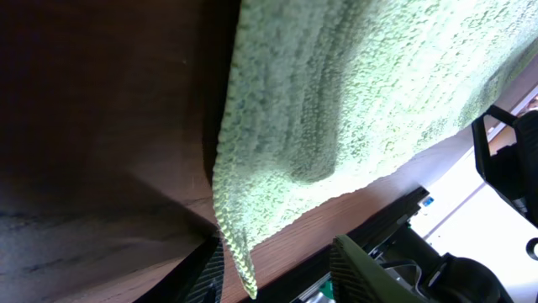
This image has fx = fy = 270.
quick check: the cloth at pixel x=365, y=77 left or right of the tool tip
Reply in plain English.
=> For alignment with the cloth, the direction of travel is right.
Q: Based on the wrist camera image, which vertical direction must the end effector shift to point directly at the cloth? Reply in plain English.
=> Per the wrist feed, pointing the jaws at the cloth needs a move up.
